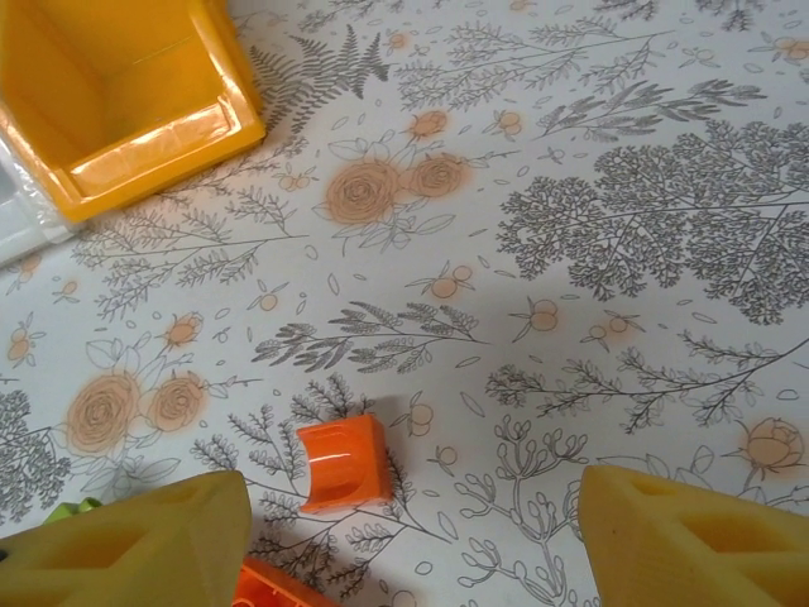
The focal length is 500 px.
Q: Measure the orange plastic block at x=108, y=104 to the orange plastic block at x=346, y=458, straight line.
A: 0.326 meters
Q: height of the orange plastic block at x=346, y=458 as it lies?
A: 0.020 meters
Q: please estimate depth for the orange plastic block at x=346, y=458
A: 0.189 meters
